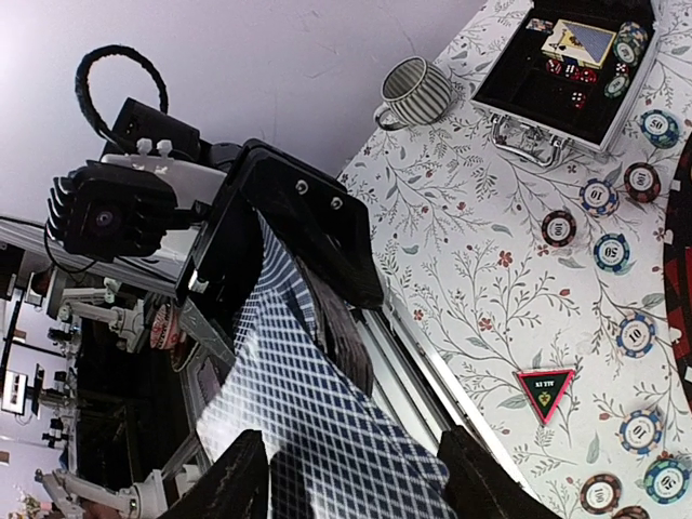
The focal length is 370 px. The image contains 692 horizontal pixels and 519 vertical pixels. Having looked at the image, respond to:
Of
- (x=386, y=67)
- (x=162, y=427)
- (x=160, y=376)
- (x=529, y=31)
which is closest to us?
(x=529, y=31)

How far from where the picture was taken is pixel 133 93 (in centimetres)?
48.8

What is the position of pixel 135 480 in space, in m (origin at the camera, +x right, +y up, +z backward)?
(-1.843, -1.934, -2.428)

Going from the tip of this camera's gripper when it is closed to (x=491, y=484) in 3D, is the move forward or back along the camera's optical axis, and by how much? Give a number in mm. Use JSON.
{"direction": "back", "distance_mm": 32}

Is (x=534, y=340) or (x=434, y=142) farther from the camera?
(x=434, y=142)

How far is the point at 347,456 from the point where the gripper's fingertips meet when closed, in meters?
0.014

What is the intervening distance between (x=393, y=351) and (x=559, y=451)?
241 mm

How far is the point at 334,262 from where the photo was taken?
135 millimetres

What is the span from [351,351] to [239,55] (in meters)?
0.575

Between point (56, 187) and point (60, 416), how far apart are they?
140.20 inches

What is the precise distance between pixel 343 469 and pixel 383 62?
2.206 ft

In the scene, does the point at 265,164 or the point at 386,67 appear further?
the point at 386,67

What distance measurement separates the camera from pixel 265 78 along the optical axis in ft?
1.835

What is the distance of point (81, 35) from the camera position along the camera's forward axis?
0.389 meters

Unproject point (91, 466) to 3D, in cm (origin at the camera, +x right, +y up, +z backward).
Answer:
(-228.2, -185.5, -235.7)

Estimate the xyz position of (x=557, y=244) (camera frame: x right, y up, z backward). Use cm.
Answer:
(22.3, 1.4, -35.0)

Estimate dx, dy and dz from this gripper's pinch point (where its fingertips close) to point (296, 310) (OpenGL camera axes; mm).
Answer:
(-16, 37, -12)

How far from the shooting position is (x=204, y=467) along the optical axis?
2.251 ft

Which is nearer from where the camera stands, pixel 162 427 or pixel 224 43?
pixel 224 43

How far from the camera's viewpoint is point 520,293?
0.368 metres

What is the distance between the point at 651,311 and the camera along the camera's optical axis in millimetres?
262

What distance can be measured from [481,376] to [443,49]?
58.8cm

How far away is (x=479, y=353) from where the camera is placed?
38.1 centimetres

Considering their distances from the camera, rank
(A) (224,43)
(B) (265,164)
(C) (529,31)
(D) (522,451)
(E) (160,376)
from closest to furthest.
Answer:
(B) (265,164), (D) (522,451), (C) (529,31), (A) (224,43), (E) (160,376)

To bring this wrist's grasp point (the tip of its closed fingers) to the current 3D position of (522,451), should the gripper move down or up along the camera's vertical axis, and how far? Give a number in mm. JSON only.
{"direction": "down", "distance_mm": 143}

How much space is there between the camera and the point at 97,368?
301.9 cm

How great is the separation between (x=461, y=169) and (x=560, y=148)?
0.482 feet
